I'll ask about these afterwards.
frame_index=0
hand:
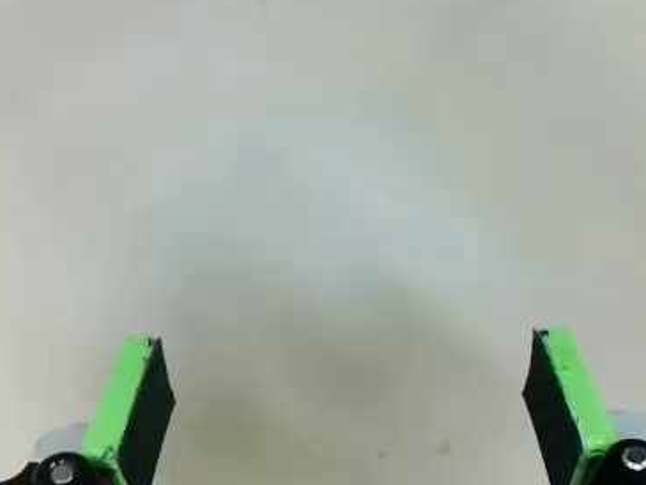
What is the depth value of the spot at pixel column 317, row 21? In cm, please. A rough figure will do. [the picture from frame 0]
25 cm
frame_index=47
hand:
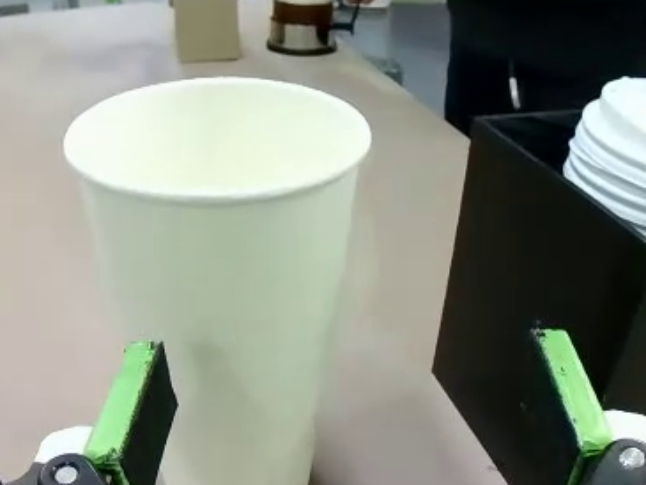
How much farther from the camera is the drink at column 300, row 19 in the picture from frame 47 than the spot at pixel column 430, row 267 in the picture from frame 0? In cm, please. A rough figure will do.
57 cm
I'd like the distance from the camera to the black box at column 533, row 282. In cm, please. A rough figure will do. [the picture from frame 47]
24 cm
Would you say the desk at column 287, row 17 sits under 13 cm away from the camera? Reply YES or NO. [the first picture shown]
NO
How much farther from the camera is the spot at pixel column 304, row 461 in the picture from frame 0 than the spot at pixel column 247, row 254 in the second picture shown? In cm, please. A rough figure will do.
9 cm
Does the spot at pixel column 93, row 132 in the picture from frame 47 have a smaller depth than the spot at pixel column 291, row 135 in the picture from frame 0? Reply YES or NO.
YES
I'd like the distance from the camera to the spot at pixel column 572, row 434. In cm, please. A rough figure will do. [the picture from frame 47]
10 cm
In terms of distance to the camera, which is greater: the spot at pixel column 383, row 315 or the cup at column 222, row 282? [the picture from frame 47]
The spot at pixel column 383, row 315
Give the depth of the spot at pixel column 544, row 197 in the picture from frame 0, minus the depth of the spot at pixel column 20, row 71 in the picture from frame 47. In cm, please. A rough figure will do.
-49 cm
